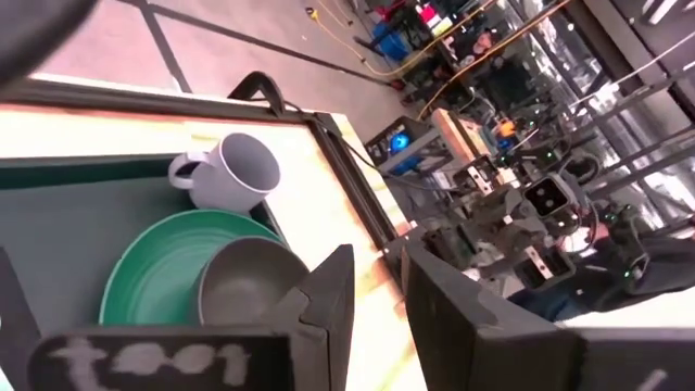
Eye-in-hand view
How wide is the mug at (230, 183), for grasping purposes?
(A) 38 centimeters
(B) 17 centimeters
(C) 26 centimeters
(D) 12 centimeters
(D)
In this picture, how far from the camera is the mug at (230, 183)?
(A) 8 centimeters
(B) 13 centimeters
(C) 23 centimeters
(D) 40 centimeters
(D)
